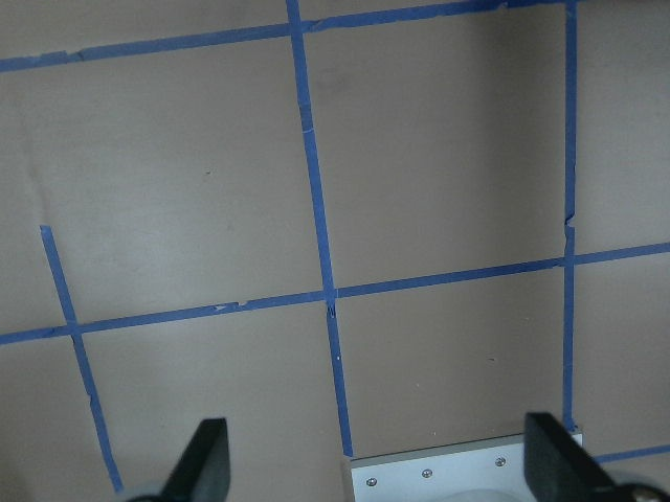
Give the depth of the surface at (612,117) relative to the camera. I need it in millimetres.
roughly 439 mm
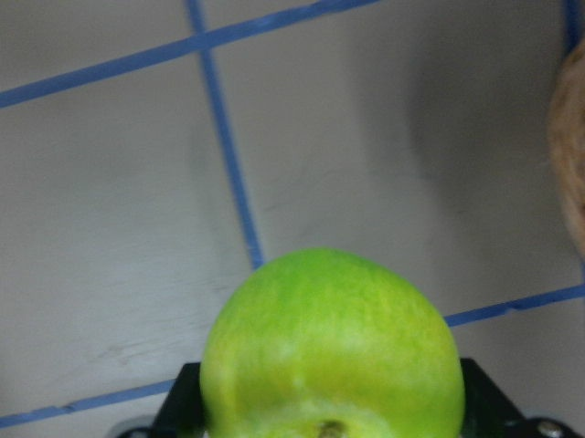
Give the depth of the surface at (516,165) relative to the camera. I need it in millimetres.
roughly 298 mm
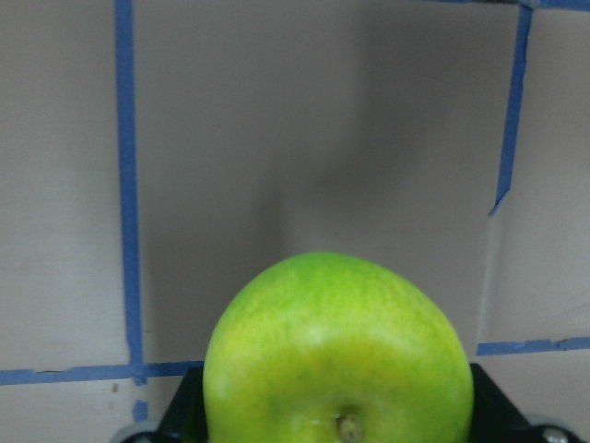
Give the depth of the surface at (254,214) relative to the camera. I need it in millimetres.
roughly 262 mm
